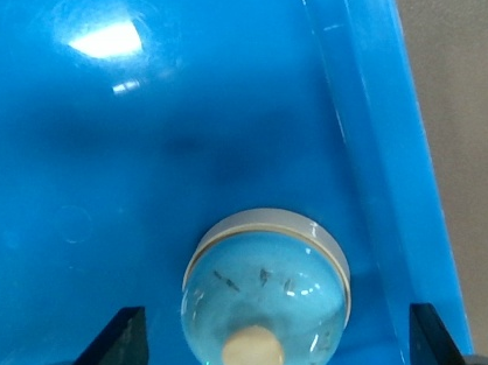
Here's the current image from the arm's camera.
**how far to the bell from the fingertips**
~0.9 inches

